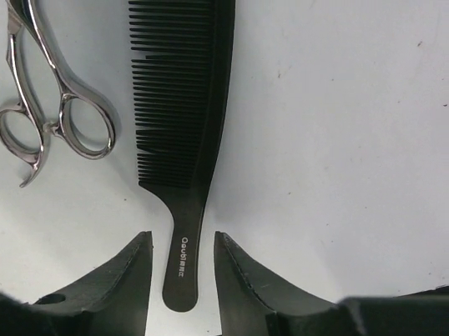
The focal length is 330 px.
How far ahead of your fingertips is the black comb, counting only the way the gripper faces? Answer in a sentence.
To be level with the black comb, the gripper must still advance 3.3 cm.
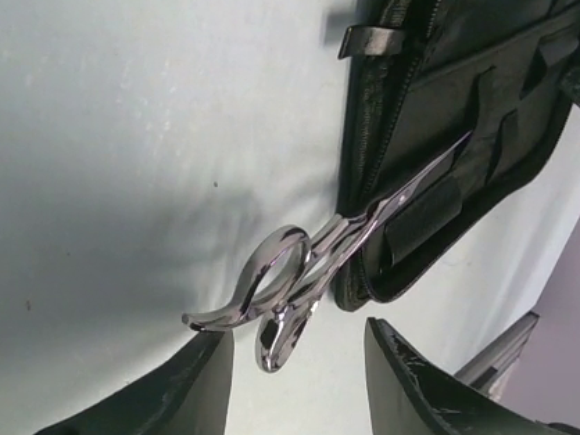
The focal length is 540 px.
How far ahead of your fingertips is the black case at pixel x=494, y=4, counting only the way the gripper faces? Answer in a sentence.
To be level with the black case, the gripper must still advance 11.4 cm.
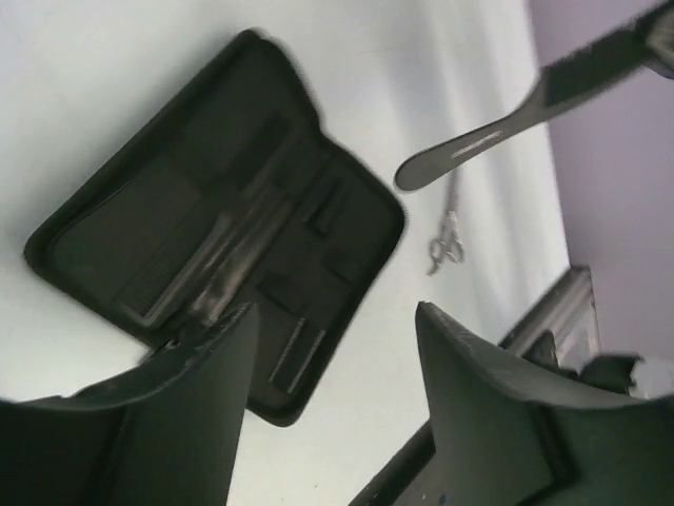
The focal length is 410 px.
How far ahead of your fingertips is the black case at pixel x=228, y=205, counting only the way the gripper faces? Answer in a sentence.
To be level with the black case at pixel x=228, y=205, the gripper must still advance 13.5 cm.
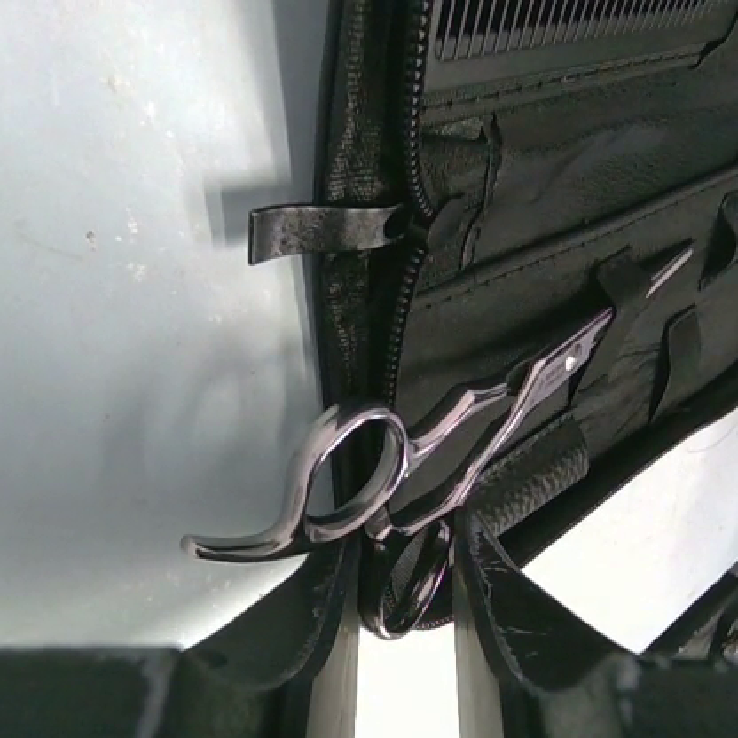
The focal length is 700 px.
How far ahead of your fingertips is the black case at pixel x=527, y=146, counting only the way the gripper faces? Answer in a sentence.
To be level with the black case, the gripper must still advance 4.4 cm.
